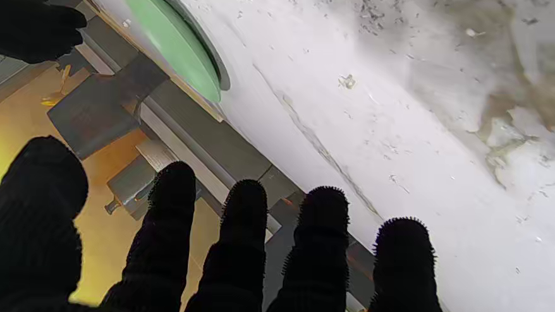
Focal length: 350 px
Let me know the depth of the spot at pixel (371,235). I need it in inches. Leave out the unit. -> 16.5
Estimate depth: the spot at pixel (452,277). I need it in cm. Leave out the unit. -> 31.3
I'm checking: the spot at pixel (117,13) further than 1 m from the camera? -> No
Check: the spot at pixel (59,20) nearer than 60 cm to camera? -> Yes
